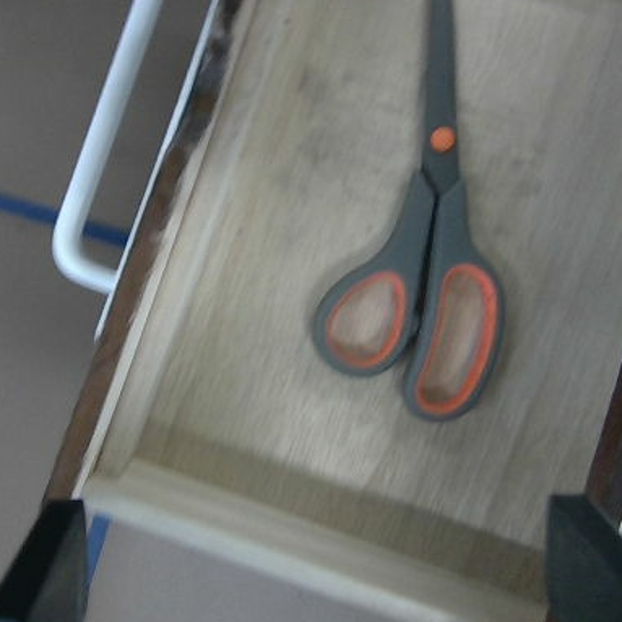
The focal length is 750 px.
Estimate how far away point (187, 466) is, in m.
0.314
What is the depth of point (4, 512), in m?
0.460
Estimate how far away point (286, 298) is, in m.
0.317
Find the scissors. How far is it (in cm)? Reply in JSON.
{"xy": [431, 291], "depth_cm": 31.2}
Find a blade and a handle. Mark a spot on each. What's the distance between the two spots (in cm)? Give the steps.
Blade: at (440, 88), depth ≈ 31.9 cm
Handle: at (463, 311), depth ≈ 31.4 cm
Gap in the image plane ≈ 9.4 cm
Depth gap = 31.9 - 31.4 = 0.5 cm
Distance = √(gap in the image plane² + depth gap²) = √(9.4² + 0.5²) = 9.4 cm
